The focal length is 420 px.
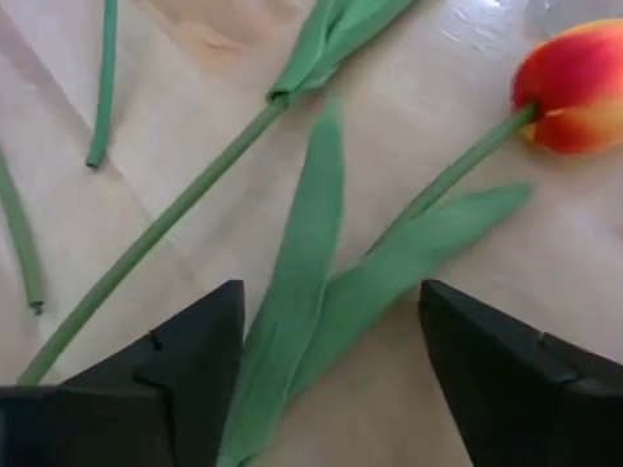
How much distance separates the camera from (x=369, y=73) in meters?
0.129

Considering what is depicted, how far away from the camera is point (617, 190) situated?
0.111m

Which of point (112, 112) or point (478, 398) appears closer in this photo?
point (478, 398)

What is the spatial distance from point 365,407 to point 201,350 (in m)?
0.046

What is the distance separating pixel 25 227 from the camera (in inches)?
5.07

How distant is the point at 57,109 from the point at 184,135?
50mm

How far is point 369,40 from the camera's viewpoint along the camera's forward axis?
5.30 inches

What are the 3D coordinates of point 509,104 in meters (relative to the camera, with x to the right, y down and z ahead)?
(0.057, -0.037, 0.123)

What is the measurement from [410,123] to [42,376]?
4.89 inches

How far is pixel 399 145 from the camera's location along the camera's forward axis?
12.1 cm

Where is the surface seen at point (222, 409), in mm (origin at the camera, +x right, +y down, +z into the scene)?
(-18, 36, 86)

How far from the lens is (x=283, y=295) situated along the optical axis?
0.105 metres

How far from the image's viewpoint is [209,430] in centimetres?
7.7

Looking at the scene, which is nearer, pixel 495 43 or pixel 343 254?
pixel 343 254

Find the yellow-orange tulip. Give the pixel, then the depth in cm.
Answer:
(617,81), 9.4 cm

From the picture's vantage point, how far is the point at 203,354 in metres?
0.071

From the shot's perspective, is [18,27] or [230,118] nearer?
[230,118]

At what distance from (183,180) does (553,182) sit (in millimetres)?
104
